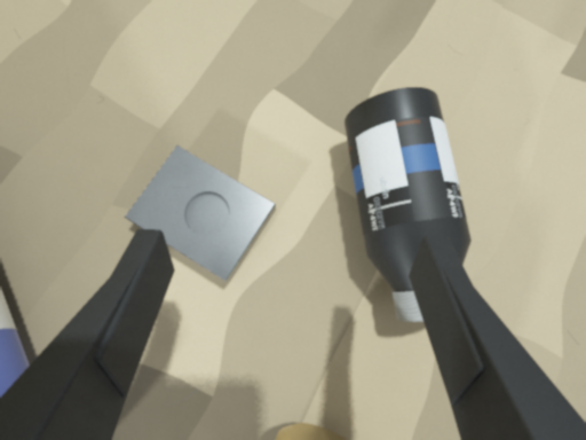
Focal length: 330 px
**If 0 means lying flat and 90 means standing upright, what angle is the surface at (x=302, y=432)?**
90 deg

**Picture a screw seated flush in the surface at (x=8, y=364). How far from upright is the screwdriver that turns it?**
89 deg

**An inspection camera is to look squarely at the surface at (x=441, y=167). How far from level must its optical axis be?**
68 deg

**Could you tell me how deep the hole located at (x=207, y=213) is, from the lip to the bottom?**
3mm

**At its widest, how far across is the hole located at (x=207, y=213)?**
24mm

